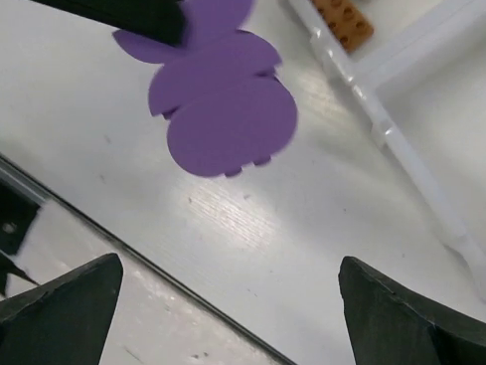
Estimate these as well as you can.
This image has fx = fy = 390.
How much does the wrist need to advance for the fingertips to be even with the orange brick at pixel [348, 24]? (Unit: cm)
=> 24.5 cm
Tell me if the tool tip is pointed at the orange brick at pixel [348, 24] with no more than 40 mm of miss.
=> nope
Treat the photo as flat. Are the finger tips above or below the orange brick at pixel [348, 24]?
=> below
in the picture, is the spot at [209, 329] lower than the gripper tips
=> yep
